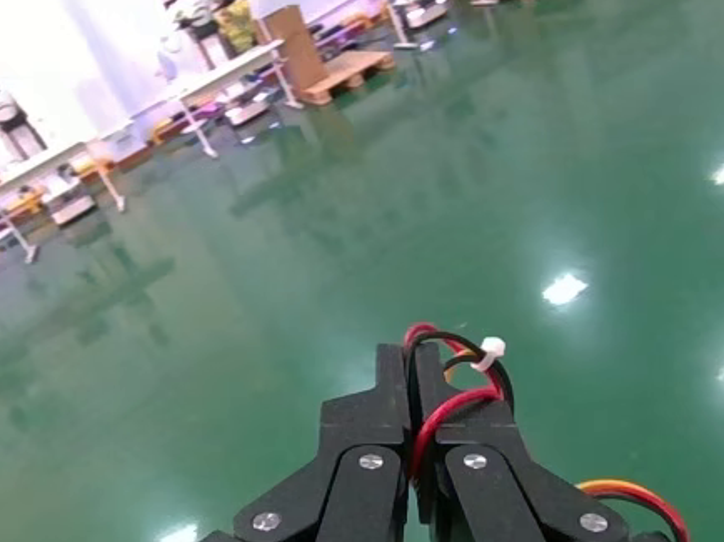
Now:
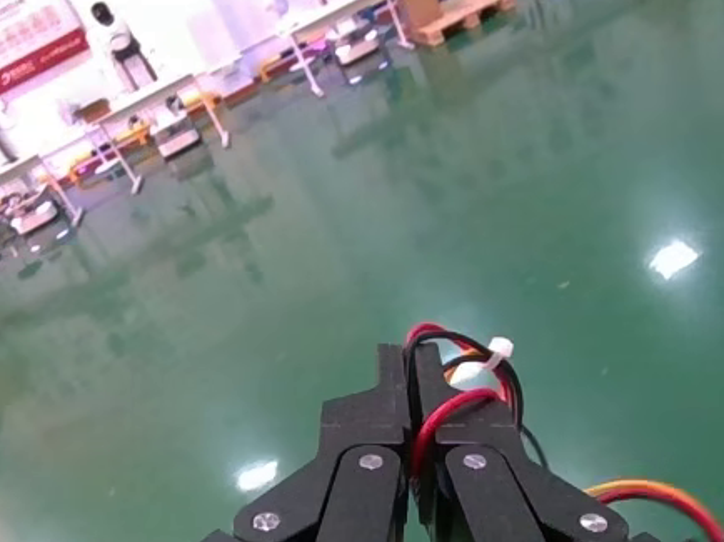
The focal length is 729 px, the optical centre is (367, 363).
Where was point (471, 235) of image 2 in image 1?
[371, 284]
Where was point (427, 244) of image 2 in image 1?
[330, 295]
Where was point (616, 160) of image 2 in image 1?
[500, 205]
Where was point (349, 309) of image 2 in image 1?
[259, 364]
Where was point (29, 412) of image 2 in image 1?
out of view
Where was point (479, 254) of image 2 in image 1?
[381, 301]
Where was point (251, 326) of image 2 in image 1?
[160, 388]
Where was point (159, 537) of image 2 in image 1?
out of view
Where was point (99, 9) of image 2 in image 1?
out of view
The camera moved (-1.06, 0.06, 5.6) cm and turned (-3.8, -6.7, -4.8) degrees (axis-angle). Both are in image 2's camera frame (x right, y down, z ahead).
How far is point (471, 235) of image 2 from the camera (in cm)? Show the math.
Same point in image 1: (371, 284)
Lens distortion: small
Without the rotation = (371, 284) rotated by (3.8, 6.7, 4.8) degrees = (466, 238)
Disparity in x = 466 - 471 = -5 px, too small to triangulate
Depth ≈ 305.5 cm
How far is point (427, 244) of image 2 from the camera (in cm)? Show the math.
Same point in image 1: (330, 295)
Lens distortion: small
Without the rotation = (330, 295) rotated by (3.8, 6.7, 4.8) degrees = (423, 246)
Disparity in x = 423 - 427 = -4 px, too small to triangulate
Depth ≈ 317.3 cm
